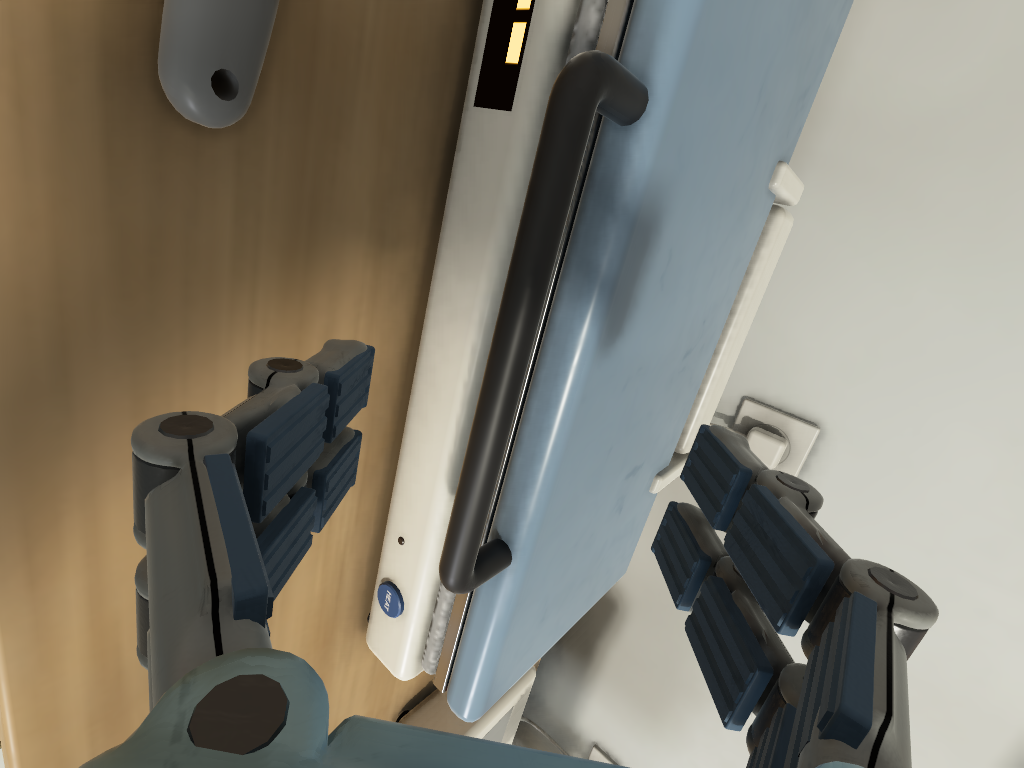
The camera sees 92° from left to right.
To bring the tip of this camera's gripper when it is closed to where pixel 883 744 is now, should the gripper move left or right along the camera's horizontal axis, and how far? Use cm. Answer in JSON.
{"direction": "right", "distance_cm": 4.3}

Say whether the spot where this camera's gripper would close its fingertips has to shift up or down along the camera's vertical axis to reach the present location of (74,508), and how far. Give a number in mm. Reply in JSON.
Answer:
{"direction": "down", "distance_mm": 26}

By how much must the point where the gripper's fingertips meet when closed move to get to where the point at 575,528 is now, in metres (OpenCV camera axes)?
(0.040, 0.072, 0.186)

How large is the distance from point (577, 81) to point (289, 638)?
368 millimetres

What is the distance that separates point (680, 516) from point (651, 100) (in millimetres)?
168

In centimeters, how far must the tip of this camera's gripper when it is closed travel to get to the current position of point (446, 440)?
16.0

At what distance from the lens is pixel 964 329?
47.0cm

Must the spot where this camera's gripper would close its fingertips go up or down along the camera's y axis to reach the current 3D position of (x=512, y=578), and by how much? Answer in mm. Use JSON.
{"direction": "down", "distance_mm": 90}

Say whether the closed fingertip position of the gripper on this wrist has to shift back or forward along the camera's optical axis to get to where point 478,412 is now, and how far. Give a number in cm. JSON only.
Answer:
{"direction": "forward", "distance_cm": 7.5}

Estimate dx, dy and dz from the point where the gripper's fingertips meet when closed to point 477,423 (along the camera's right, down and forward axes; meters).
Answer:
(-0.018, -0.007, 0.076)

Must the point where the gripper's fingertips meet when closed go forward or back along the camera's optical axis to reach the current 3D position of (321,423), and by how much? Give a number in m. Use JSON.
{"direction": "back", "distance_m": 0.034}

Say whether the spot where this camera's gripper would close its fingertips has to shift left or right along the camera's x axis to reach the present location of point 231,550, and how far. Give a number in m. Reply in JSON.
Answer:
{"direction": "left", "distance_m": 0.038}

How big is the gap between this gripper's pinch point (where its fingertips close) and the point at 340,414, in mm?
54

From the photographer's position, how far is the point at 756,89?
27.4 centimetres

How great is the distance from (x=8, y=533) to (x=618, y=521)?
1.188ft

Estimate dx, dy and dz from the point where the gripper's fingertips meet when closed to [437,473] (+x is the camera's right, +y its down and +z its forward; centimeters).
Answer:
(-4.9, 3.1, 16.3)

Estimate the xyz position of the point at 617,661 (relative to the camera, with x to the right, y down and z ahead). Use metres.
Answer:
(0.161, 0.424, 0.758)

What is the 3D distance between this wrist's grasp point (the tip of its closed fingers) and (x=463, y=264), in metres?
0.16

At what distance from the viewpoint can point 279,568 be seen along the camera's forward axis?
10.8 cm

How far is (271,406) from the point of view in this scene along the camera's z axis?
99mm
